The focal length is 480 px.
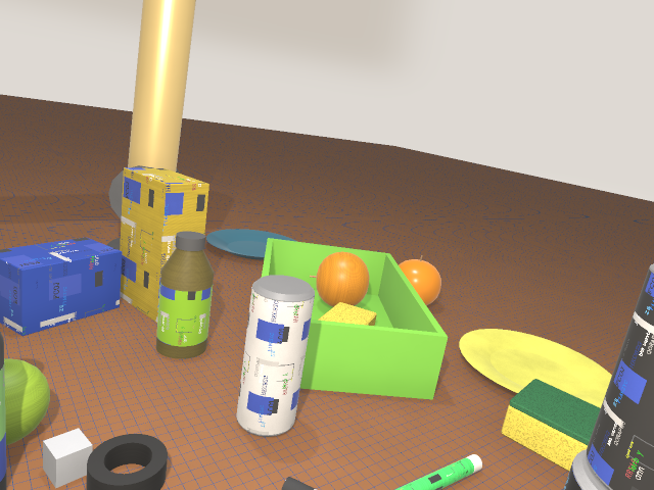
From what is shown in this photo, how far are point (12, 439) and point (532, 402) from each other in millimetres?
444

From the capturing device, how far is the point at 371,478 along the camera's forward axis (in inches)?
15.38

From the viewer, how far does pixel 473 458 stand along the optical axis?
16.21 inches

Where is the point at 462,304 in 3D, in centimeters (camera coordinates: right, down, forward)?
(23.4, 10.3, 82.4)

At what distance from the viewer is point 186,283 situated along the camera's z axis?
0.500 meters

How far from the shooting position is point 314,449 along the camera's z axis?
414 mm

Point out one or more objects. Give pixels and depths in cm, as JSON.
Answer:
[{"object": "plate", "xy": [532, 361], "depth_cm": 63.7}, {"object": "bottle", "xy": [185, 299], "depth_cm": 50.5}]

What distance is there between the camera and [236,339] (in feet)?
1.916

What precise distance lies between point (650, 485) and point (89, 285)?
55.8 cm

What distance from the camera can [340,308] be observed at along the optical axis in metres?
0.650

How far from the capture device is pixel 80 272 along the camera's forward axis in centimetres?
55.8

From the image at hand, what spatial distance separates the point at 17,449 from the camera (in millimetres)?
368

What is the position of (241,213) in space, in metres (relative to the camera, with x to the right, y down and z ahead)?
(-0.215, -0.079, 1.228)

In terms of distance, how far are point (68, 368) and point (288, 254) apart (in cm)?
36.1
